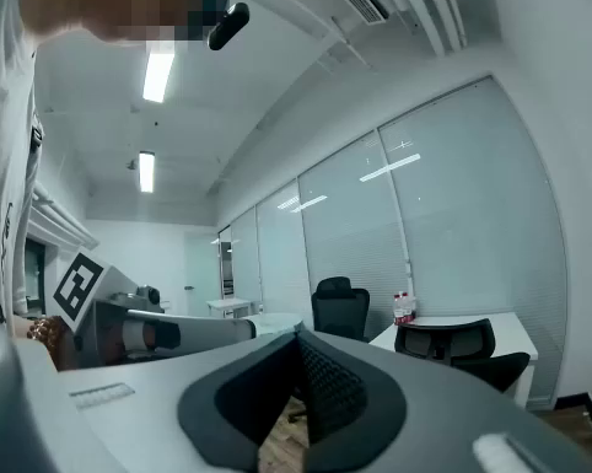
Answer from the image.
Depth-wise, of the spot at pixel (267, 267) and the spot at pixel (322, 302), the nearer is the spot at pixel (322, 302).
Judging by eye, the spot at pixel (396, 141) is 1.59 m from the camera.
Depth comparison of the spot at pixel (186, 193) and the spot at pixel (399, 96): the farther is the spot at pixel (186, 193).
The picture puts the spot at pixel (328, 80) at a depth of 2.21 m.
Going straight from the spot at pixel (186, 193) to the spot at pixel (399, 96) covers 5.52 m.
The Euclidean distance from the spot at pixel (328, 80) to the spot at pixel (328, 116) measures 0.63 m.
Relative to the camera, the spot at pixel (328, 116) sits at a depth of 2.24 m.
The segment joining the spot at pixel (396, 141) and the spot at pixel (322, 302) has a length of 1.75 m.
